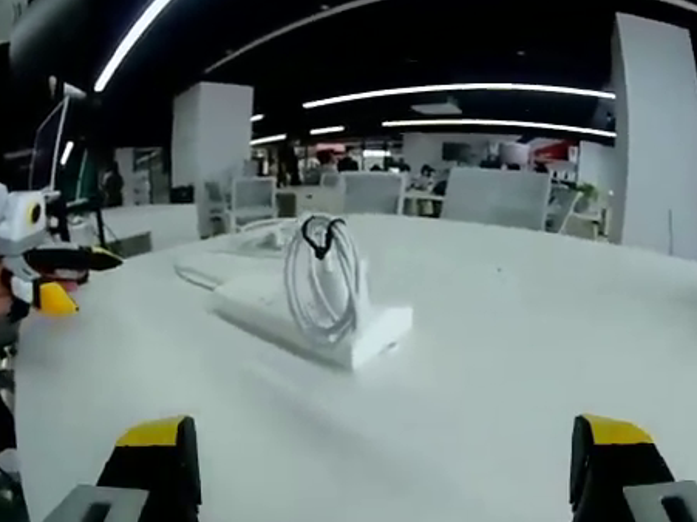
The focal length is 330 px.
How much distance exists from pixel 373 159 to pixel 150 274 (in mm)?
5002

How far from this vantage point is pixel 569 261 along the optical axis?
56.5cm

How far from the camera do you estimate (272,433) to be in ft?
0.554

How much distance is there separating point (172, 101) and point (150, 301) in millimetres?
5265

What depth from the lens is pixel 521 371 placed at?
8.50 inches

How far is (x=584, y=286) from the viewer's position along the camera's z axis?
0.410m

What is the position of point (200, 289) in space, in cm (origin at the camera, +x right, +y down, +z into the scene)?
(-21.1, 3.7, 43.0)

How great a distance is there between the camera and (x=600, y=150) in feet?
10.663

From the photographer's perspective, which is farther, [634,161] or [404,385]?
[634,161]

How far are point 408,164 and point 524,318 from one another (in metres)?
5.123

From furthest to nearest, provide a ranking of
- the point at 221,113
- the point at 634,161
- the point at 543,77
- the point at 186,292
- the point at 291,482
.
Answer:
1. the point at 221,113
2. the point at 543,77
3. the point at 634,161
4. the point at 186,292
5. the point at 291,482

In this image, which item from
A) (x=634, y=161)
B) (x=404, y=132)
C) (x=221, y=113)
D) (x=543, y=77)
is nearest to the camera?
(x=634, y=161)

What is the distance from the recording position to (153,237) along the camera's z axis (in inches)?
76.20

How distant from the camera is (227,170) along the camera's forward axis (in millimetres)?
4085

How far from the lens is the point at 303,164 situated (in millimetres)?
5154

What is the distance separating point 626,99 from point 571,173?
252.5 centimetres

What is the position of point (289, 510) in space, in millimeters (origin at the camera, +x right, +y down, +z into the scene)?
(-32, 118, 122)

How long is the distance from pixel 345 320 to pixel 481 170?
1234 mm

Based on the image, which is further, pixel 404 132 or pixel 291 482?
pixel 404 132

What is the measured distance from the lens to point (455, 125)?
4639mm

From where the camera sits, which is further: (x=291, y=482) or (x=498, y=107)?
(x=498, y=107)

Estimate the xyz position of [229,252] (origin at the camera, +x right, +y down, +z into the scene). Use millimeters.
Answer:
(-247, -20, 647)

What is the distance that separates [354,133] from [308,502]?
18.195ft
